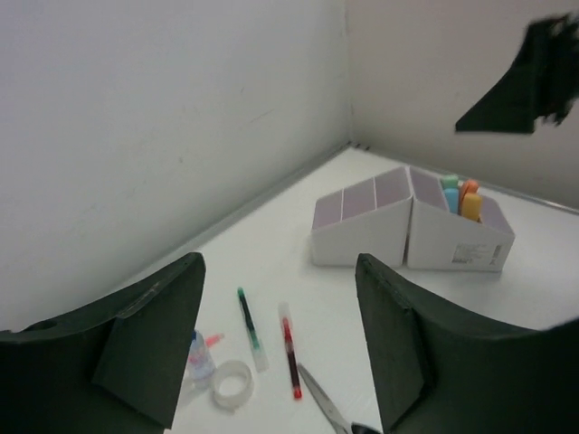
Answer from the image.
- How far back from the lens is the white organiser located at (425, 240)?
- Approximately 51.0cm.
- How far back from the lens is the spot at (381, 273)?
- Approximately 11.5cm.
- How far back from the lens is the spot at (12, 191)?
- Approximately 47.4cm.
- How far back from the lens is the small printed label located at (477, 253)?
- Approximately 51.3cm.
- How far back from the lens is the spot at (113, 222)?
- Approximately 59.1cm.
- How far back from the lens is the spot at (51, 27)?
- Approximately 44.5cm.
